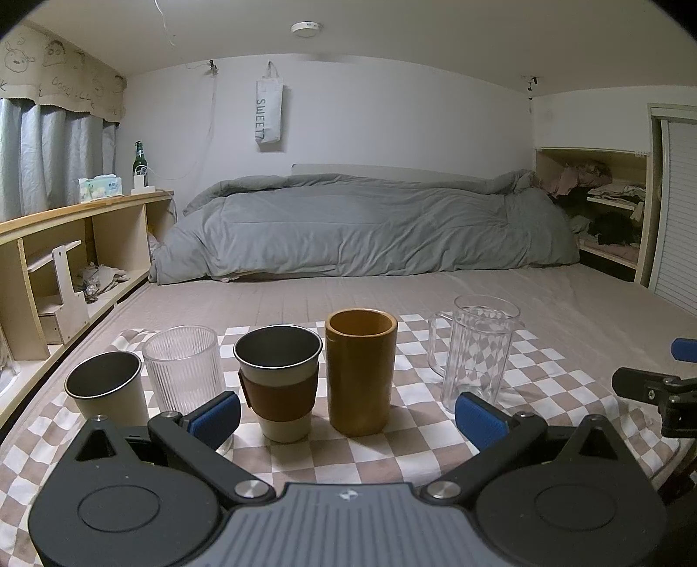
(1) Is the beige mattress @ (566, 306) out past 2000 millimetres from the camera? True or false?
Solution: False.
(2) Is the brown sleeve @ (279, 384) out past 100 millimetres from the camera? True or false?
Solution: True.
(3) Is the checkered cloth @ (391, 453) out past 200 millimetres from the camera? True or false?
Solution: True.
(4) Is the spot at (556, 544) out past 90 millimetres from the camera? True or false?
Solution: False.
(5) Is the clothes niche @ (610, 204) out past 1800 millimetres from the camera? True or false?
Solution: False.
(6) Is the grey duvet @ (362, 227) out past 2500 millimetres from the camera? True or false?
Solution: False.
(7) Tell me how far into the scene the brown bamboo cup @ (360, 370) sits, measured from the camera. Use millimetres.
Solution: Roughly 299 millimetres from the viewpoint.
